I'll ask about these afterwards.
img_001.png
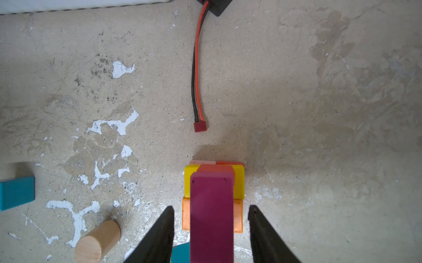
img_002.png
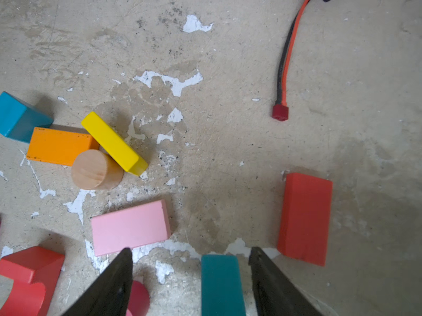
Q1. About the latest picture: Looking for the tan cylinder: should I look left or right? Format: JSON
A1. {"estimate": "left"}

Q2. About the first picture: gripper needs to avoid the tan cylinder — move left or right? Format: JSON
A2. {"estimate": "right"}

